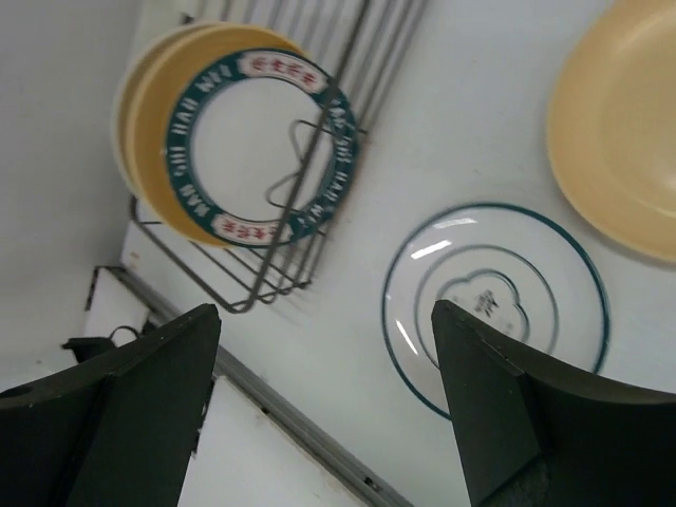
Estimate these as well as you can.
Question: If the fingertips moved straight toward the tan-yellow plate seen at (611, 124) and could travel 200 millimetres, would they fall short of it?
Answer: Yes

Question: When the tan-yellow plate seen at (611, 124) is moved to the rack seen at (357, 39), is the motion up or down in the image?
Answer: Up

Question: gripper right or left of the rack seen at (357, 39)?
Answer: Left

